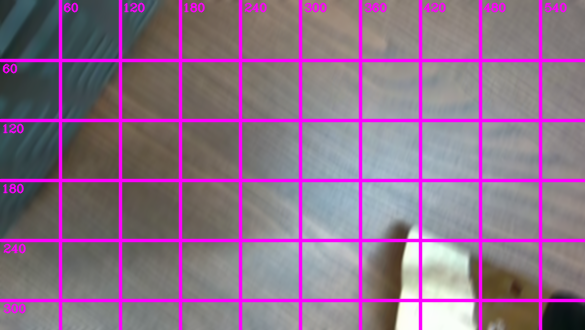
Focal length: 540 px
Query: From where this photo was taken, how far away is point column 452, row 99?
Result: 14.1 in
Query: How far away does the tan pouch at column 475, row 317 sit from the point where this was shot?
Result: 12.9 in
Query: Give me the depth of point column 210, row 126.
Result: 13.3 in
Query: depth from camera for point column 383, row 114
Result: 13.9 in
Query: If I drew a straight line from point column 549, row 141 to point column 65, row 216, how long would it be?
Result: 12.5 in
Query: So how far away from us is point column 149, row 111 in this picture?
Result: 13.1 in
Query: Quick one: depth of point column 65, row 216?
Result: 13.0 in
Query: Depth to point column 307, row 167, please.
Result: 13.7 in
